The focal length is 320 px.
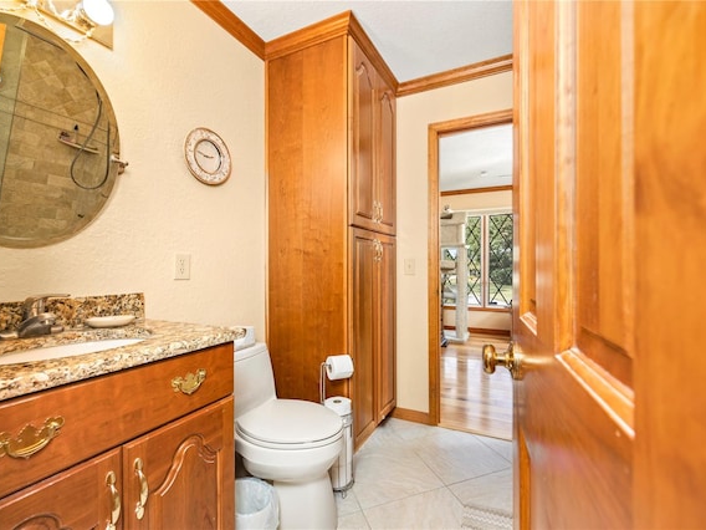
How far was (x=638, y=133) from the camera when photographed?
0.68 ft

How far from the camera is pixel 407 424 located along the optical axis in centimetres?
222

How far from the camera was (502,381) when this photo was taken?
295cm

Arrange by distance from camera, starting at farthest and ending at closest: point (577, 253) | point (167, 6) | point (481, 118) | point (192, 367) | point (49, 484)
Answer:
point (481, 118) → point (167, 6) → point (192, 367) → point (49, 484) → point (577, 253)

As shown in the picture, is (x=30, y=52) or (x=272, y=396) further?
(x=272, y=396)

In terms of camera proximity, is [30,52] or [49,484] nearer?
[49,484]

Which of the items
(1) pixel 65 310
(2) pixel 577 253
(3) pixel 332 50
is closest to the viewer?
(2) pixel 577 253

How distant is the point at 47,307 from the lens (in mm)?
1033

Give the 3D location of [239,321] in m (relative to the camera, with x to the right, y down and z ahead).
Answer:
(-0.60, 0.30, 1.75)

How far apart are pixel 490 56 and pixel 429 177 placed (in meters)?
0.81

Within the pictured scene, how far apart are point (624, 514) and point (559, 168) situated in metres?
0.32

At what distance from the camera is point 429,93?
2279 mm

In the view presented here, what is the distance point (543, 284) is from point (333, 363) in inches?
50.5

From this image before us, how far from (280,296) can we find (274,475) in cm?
90

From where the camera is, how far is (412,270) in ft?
7.62

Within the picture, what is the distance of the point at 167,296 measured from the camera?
1.39m

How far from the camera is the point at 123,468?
2.36 ft

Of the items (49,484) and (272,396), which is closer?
(49,484)

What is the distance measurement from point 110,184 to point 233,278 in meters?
0.68

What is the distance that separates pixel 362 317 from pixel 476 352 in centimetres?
275

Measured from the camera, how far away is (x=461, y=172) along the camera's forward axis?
4.30 m

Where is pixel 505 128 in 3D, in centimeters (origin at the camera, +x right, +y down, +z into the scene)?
(140, -125, 294)

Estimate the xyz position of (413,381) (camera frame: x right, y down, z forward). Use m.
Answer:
(0.43, 0.82, 2.29)
